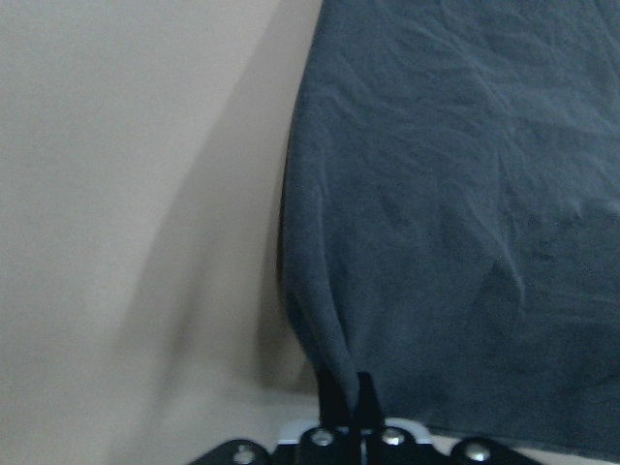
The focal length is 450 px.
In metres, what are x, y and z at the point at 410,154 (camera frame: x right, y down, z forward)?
(0.043, -0.035, 0.195)

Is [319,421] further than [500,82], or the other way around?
[500,82]

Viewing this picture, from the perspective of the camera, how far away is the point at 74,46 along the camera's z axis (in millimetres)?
139

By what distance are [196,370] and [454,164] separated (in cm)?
13.6

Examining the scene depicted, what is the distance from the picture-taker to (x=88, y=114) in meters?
0.14

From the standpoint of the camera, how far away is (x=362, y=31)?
20.3 cm

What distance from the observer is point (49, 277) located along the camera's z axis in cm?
12.9

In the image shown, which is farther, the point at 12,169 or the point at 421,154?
the point at 421,154

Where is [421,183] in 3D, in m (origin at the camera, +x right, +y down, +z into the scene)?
(0.048, -0.022, 0.192)

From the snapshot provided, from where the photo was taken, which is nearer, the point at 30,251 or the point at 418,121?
the point at 30,251

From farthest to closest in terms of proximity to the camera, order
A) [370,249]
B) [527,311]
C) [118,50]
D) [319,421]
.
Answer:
1. [527,311]
2. [370,249]
3. [118,50]
4. [319,421]

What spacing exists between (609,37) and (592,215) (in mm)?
133

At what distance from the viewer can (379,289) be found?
0.17 meters

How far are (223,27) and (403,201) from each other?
9.7 centimetres

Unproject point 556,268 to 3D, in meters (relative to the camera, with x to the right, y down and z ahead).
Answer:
(0.116, 0.016, 0.211)

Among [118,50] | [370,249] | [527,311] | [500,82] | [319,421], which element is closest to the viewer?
[319,421]

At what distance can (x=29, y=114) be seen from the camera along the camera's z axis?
5.14 inches

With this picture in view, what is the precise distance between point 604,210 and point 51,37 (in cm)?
25.3

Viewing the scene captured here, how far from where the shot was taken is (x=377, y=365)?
16.9 centimetres

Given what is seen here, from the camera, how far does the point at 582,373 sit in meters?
0.20

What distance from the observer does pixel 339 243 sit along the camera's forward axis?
0.561ft

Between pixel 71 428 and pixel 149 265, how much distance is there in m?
0.05

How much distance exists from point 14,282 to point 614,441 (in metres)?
0.24
